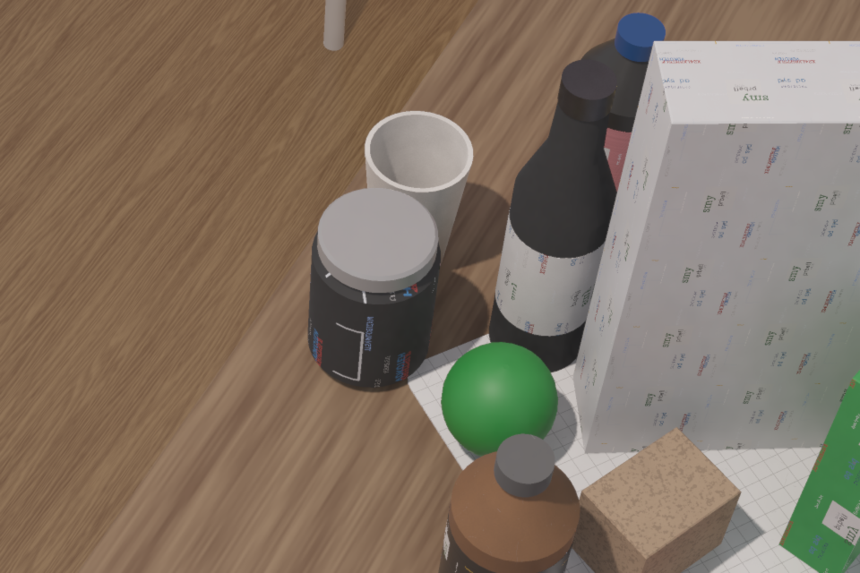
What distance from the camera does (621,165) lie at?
122.4 cm

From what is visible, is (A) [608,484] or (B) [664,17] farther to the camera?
(B) [664,17]

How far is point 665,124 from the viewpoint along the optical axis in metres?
0.93

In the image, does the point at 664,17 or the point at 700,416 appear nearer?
the point at 700,416

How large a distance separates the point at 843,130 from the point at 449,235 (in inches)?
13.19

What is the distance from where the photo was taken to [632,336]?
1.05m

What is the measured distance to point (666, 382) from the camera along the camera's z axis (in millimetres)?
1093

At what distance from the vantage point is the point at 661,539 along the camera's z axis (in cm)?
104.5

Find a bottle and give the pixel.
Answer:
(511, 512)

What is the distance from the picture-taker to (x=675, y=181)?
0.95 metres

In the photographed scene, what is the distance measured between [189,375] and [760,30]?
42.78 inches

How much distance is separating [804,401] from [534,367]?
0.532ft

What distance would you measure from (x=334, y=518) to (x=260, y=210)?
1.38m

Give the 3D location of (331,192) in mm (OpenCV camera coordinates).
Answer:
(-128, -124, 2486)

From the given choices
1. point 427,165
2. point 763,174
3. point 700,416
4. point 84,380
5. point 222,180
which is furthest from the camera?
point 222,180

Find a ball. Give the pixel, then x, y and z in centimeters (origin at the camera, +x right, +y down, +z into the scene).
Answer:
(498,397), at (3.9, 6.3, 108.9)

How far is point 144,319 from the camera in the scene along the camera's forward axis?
2335 mm

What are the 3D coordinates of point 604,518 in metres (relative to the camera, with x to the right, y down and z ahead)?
(0.097, 0.129, 1.055)

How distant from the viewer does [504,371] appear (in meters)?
1.09
